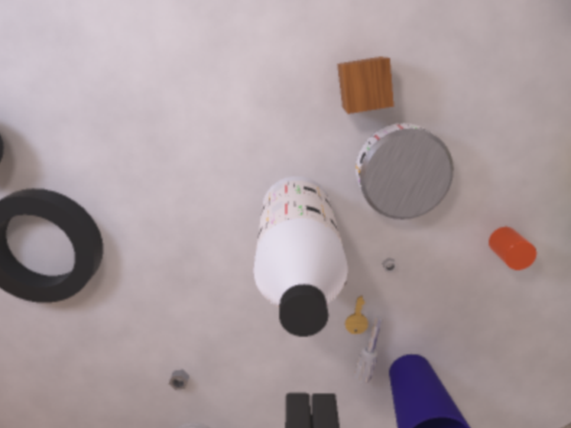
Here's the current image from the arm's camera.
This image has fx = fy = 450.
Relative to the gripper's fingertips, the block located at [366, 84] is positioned 0.054 metres right, 0.088 metres up and 0.263 metres forward.
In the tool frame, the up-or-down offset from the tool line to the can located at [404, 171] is 0.014 metres up.
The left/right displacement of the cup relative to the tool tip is 0.118 metres right.
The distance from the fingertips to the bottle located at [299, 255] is 0.152 metres.
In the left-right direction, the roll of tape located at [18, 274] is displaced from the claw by 0.279 metres left.
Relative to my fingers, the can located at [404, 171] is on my right.
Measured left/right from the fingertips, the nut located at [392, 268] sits 0.097 metres right.
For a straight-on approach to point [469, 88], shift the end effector 0.155 metres right and 0.082 metres up.
